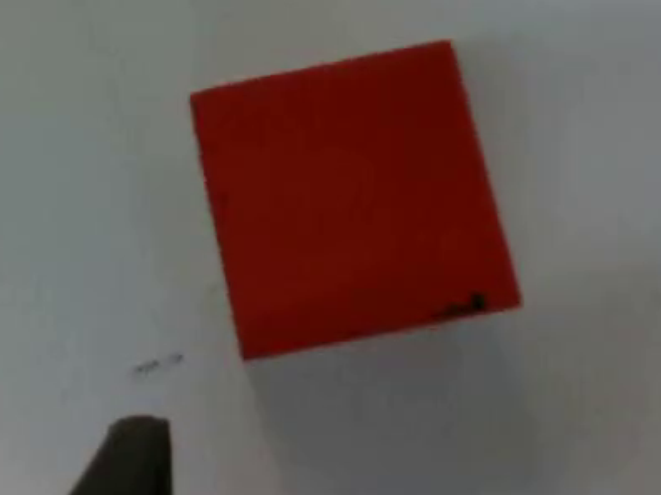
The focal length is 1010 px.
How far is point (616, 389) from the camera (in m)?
0.222
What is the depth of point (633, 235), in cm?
22.7
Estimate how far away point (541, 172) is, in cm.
22.9
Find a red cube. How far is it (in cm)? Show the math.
Location: (351, 200)
Endpoints: (327, 63), (381, 332)
Apparent size = √((381 - 327)² + (332 - 63)²) = 274 px
Real size ≈ 4.8 cm
Depth = focal length × real size / apparent size = 1010 × 4.8 / 274 = 17.7 cm
